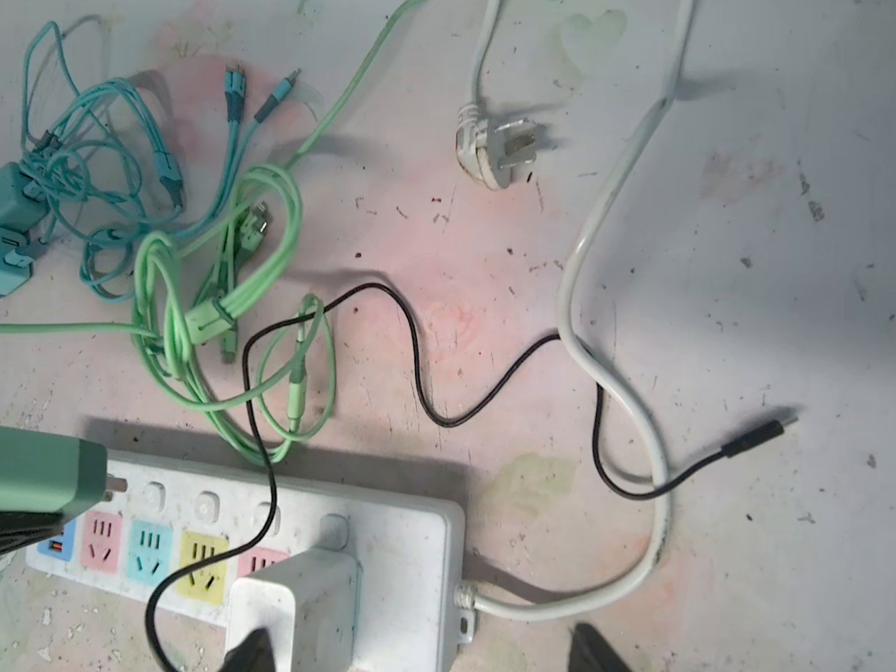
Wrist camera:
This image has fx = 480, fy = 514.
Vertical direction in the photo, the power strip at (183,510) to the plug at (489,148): up.
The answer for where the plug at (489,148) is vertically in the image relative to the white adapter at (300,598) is up.
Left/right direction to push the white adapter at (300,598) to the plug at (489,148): right.
